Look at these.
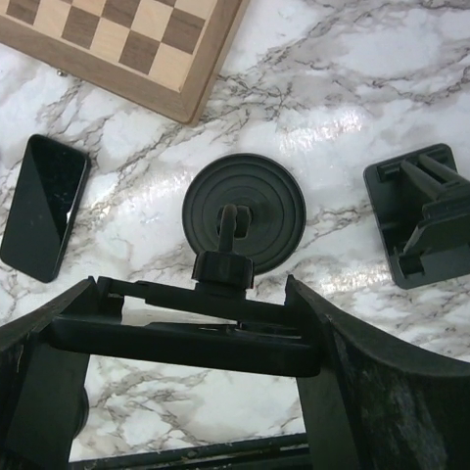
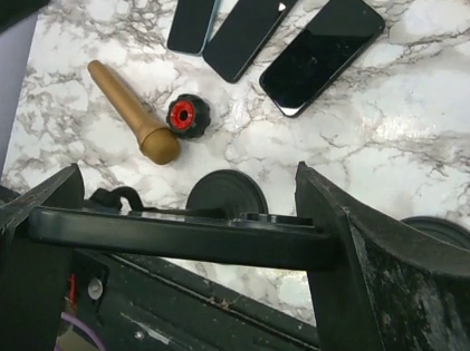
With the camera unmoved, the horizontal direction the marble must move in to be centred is left.
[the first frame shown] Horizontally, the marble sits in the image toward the right.
